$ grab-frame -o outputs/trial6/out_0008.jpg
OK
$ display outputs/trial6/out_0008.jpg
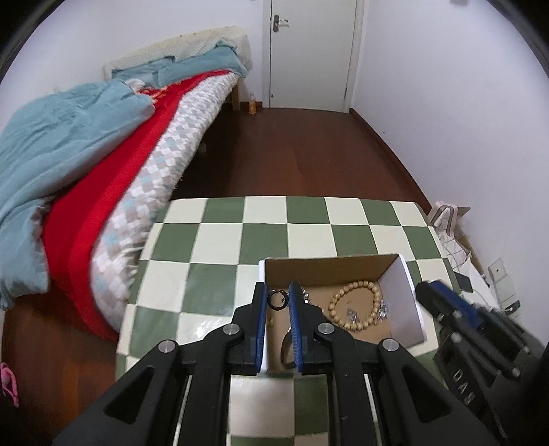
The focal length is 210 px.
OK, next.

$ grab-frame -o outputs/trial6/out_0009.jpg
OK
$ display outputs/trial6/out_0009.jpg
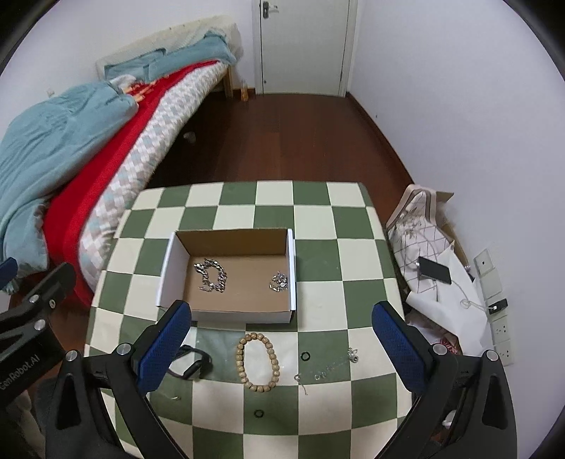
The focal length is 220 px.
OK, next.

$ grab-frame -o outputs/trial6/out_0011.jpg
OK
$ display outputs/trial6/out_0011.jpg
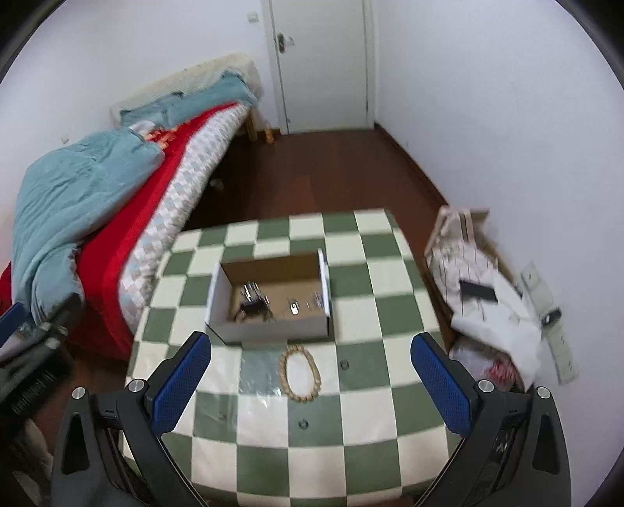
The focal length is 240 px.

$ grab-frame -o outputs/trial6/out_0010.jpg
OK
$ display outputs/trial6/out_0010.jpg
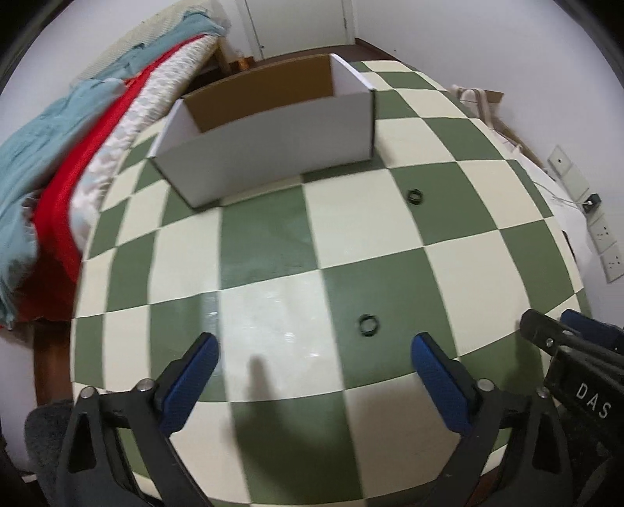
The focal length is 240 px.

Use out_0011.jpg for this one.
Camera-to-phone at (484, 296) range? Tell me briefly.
25 inches or so.
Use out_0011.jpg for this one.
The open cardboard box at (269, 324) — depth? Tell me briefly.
13 inches from the camera.
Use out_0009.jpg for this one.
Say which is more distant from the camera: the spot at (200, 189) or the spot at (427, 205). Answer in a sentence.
The spot at (427, 205) is the farther one.
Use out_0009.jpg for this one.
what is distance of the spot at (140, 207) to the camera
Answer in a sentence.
The spot at (140, 207) sits about 17 inches away.
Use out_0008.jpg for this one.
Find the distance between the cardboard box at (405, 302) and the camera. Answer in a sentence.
Its depth is about 8 inches.
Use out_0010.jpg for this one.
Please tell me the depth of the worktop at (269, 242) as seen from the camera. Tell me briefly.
Depth: 7 inches.
